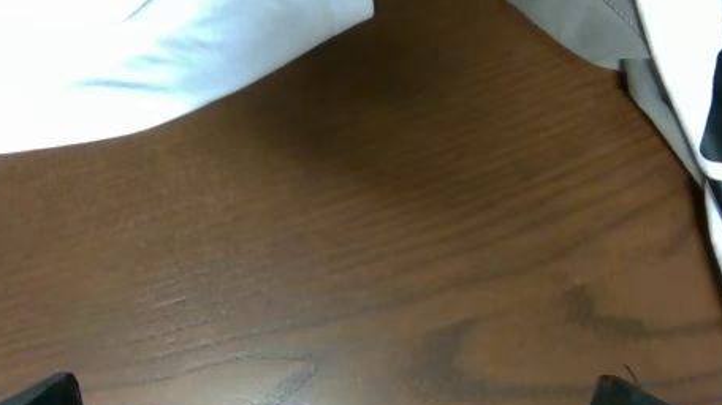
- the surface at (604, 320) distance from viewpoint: 25.1 cm.
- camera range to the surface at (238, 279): 24.0 cm.
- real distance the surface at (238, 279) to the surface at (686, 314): 21.7 cm.
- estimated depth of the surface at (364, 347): 24.2 cm.
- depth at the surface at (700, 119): 23.1 cm.
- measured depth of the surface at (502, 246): 25.1 cm.
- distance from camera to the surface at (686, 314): 25.4 cm.
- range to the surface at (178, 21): 24.8 cm.
